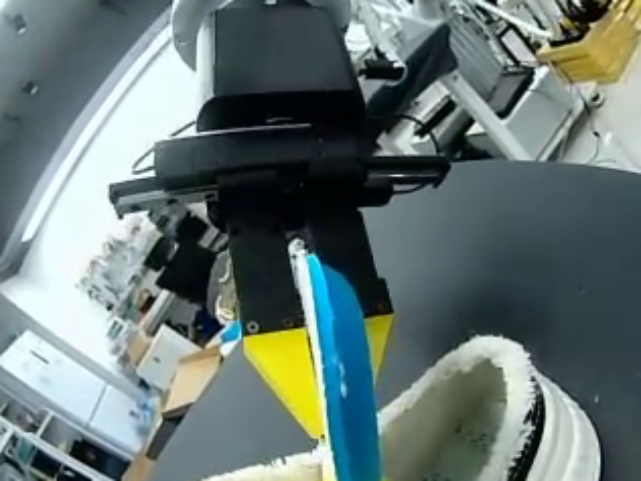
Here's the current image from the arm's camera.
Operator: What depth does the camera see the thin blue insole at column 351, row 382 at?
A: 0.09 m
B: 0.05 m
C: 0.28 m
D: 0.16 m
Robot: A
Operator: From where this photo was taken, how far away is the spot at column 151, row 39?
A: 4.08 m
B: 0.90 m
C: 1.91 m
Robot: A
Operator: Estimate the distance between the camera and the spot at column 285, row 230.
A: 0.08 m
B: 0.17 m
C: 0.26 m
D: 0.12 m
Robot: B
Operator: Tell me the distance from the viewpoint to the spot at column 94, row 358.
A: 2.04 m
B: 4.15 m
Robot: B
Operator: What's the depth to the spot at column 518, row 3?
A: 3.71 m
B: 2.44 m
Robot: B
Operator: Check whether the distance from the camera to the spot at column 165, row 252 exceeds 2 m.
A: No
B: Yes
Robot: B
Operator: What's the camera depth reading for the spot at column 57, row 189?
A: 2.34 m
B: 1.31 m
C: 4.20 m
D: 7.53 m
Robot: C
